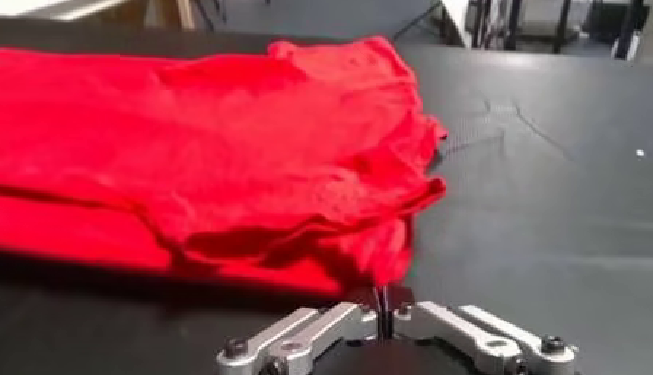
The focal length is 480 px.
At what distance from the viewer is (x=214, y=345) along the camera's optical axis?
9.19 inches

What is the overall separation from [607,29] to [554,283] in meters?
3.721

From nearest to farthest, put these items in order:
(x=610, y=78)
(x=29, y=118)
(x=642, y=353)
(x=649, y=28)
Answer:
(x=642, y=353) < (x=29, y=118) < (x=610, y=78) < (x=649, y=28)

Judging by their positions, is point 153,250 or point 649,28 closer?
point 153,250

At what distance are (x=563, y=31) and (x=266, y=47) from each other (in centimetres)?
297.3

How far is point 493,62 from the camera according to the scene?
53.6 centimetres

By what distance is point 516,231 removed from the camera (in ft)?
0.956

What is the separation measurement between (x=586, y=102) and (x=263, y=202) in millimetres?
341

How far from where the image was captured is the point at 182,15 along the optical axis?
3.683 feet

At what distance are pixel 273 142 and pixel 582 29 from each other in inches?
143.54

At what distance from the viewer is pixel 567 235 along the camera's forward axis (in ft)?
0.942

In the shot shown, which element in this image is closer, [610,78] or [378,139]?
[378,139]

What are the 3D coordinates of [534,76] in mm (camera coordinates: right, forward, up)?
(223, 500, 119)

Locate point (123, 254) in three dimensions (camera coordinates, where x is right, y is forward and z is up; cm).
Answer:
(-10.7, 26.1, -3.5)

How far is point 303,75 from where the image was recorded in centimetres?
45.6

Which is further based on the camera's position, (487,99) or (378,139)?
(487,99)

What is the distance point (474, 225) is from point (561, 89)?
0.836 feet

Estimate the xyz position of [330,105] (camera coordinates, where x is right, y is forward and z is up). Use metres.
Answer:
(0.004, 0.405, 0.069)

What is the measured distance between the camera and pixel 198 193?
0.295m

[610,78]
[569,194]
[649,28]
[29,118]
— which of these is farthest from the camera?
[649,28]

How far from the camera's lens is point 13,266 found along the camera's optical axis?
285 millimetres

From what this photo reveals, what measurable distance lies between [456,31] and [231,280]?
323.0 centimetres

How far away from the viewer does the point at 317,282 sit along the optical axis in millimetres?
251
